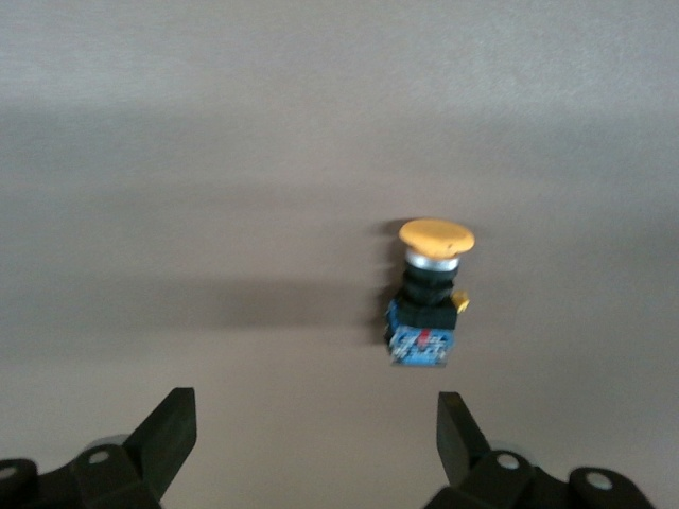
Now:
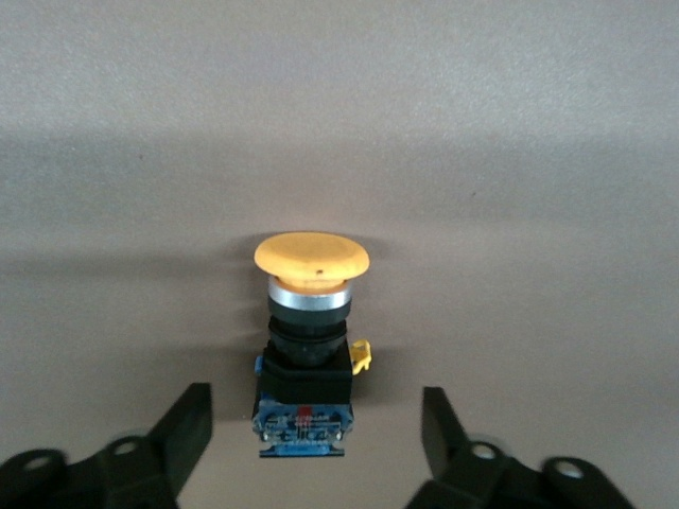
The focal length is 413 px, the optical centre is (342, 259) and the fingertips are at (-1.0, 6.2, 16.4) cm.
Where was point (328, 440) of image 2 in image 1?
[438, 354]
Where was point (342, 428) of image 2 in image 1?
[447, 346]
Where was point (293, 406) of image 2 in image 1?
[419, 329]
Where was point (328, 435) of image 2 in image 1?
[438, 350]
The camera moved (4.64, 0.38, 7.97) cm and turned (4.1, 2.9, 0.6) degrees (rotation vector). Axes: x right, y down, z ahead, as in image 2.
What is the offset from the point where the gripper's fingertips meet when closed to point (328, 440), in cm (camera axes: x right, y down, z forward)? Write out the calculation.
In image 1: (438, 354)
Lens distortion: small
With the camera's turn undone = (438, 354) rotated by (-4.1, -2.9, -0.6) degrees = (419, 384)
Disparity in x = 419 - 328 = 91 px
Pixels from centre = 419 - 342 = 77 px
Depth = (focal length × move right - pixels from centre × move ahead) / disparity = (413 × 4.64 - 77 × 7.97) / 91 = (1916.32 - 613.69) / 91 = 1302.63 / 91 = 14.3 cm
Right of the camera = (x - centre x) × depth / focal length = (328 - 342) × 14.3 / 413 = -0.5 cm
Down from the camera = (y - centre y) × depth / focal length = (440 - 259) × 14.3 / 413 = 6.3 cm
Offset = (right, down, depth) - fingertips = (-0.5, 6.3, 14.3) - (-1.0, 6.2, 16.4) = (0.5, 0.1, -2.1) cm
Between the fingers? yes
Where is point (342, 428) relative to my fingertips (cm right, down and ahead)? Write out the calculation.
In image 1: (447, 346)
Lens distortion: small
With the camera's turn undone = (447, 346) rotated by (-4.1, -2.9, -0.6) degrees = (428, 375)
Disparity in x = 428 - 342 = 86 px
Pixels from centre = 428 - 342 = 86 px
Depth = (focal length × move right - pixels from centre × move ahead) / disparity = (413 × 4.64 - 86 × 7.97) / 86 = (1916.32 - 685.42) / 86 = 1230.9 / 86 = 14.3 cm
Right of the camera = (x - centre x) × depth / focal length = (342 - 342) × 14.3 / 413 = 0.0 cm
Down from the camera = (y - centre y) × depth / focal length = (428 - 259) × 14.3 / 413 = 5.9 cm
Offset = (right, down, depth) - fingertips = (0.0, 5.9, 14.3) - (-1.0, 6.2, 16.4) = (1.0, -0.3, -2.1) cm
Between the fingers? yes
